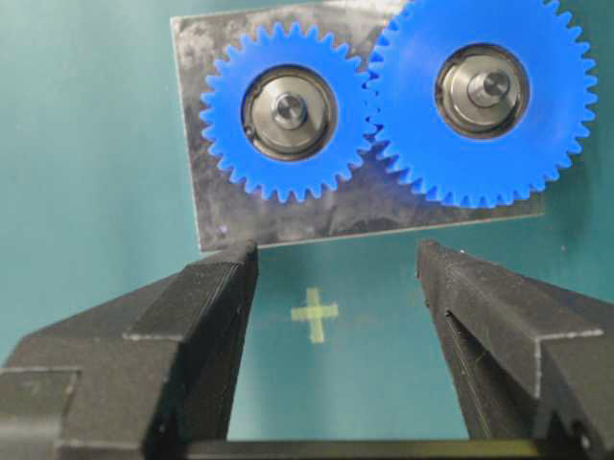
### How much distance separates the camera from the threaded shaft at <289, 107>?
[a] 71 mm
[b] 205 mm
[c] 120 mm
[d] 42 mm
b

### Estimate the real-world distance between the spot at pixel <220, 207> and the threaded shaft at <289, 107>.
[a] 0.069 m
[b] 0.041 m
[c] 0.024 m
a

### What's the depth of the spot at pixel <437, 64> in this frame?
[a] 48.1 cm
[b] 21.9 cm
b

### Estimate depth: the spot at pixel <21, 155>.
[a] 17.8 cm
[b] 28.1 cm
b

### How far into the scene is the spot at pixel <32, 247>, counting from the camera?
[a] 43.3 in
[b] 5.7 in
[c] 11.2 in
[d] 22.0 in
c

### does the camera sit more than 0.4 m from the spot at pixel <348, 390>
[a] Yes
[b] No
b

